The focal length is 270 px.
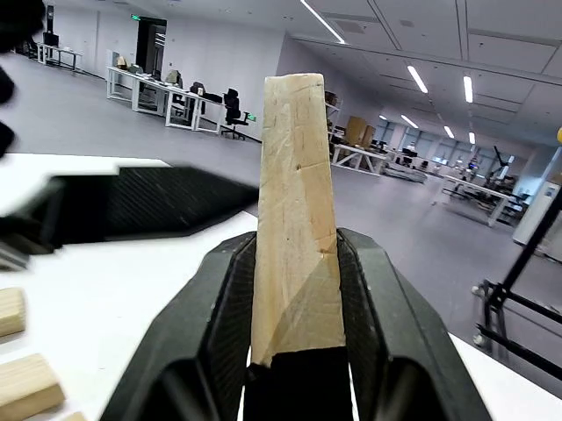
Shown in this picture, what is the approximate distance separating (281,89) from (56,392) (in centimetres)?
22.9

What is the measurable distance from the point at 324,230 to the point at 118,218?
81mm

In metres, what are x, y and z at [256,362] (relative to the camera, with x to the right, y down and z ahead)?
(-0.010, 0.041, 0.077)

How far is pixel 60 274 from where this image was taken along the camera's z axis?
0.284 metres

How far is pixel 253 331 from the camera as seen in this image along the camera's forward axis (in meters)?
0.080

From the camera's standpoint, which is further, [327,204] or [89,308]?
[89,308]

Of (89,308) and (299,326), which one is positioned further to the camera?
(89,308)

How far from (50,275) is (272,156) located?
31.3 cm

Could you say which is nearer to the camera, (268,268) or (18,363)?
(268,268)

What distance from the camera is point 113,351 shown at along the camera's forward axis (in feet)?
0.740

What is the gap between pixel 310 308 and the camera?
83mm

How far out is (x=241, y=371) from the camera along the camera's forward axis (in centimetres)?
6.9

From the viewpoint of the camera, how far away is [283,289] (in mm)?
85

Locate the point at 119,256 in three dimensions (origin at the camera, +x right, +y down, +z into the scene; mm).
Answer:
(-219, 43, 337)

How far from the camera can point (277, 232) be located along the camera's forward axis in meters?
0.093

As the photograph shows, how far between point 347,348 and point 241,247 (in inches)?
1.68

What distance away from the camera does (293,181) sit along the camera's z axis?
0.102m

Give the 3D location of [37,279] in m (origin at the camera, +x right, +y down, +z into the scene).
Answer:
(-0.261, 0.058, 0.271)

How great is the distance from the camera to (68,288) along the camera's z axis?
271 millimetres

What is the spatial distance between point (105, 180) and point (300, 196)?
8.1 cm

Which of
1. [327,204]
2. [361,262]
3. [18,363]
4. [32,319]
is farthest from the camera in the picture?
[32,319]

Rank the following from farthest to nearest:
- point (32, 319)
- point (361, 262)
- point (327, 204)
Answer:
point (32, 319), point (327, 204), point (361, 262)

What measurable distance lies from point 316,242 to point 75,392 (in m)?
0.222
